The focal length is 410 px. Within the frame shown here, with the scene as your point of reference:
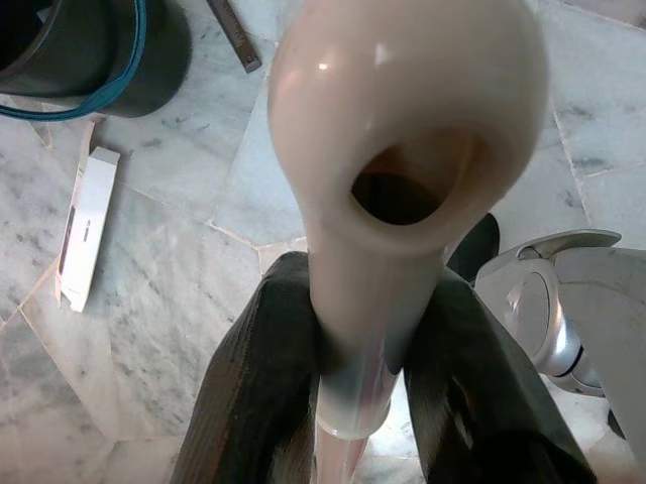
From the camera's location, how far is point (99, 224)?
2.650 ft

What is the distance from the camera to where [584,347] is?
0.23 meters

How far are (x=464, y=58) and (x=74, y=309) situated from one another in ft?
3.15

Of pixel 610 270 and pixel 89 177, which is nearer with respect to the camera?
pixel 610 270

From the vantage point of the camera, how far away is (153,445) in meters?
0.83

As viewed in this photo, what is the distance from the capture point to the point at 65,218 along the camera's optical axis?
811 mm

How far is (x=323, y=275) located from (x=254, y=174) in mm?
687

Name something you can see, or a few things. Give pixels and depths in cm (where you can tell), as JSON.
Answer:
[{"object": "glossy cream handle", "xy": [404, 121]}, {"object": "flat white box", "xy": [86, 227], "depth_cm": 81.3}]

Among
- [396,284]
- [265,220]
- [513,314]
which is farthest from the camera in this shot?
[265,220]

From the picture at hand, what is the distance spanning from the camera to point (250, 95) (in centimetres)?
71.4

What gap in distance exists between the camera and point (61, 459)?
882 millimetres

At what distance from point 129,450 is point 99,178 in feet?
1.81

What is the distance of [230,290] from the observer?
0.76 metres

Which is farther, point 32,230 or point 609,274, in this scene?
point 32,230

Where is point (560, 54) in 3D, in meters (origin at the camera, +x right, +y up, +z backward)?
(0.345, 0.275, -0.606)

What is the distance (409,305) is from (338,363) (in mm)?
20

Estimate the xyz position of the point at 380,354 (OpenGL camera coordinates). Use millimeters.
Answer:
(10, -21, -76)

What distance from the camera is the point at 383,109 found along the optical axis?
7.5 cm
